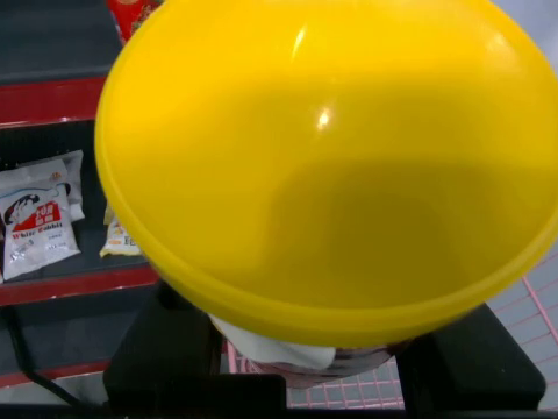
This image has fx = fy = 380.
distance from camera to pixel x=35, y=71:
36.4 centimeters.
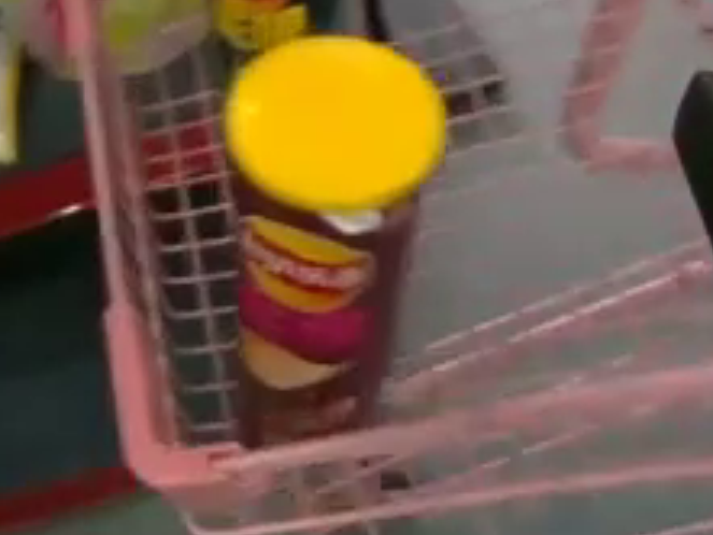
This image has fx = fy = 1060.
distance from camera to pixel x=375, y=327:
39.4 centimeters.
